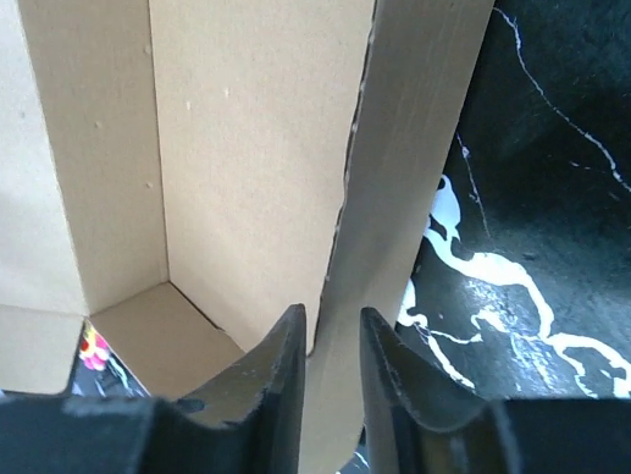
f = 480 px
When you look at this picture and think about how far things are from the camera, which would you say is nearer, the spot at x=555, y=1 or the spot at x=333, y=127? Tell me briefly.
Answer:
The spot at x=555, y=1 is nearer the lens.
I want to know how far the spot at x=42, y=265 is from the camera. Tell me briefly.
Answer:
The spot at x=42, y=265 sits about 284 mm away.
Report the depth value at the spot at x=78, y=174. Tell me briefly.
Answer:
Roughly 260 mm.
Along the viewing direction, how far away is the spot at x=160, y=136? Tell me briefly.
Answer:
The depth is 281 mm.
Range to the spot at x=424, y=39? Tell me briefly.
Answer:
Estimated at 110 mm.
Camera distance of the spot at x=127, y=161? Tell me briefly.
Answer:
Somewhere near 277 mm.
